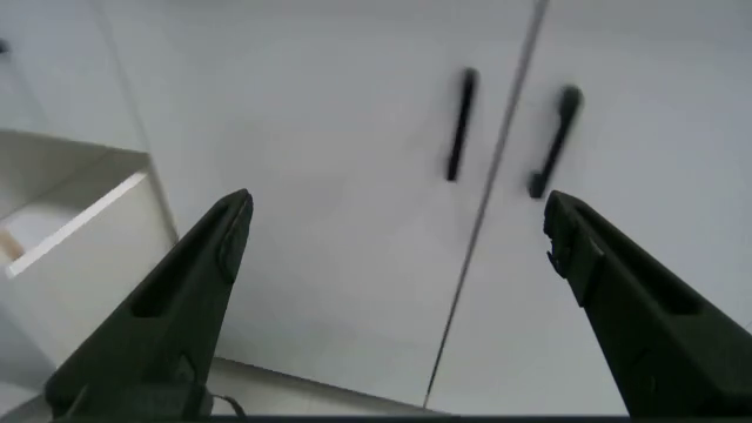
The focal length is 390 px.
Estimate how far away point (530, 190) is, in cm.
40.3
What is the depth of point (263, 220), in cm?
49.4
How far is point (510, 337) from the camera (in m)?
0.557
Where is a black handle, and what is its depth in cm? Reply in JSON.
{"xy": [462, 123], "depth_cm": 34.8}
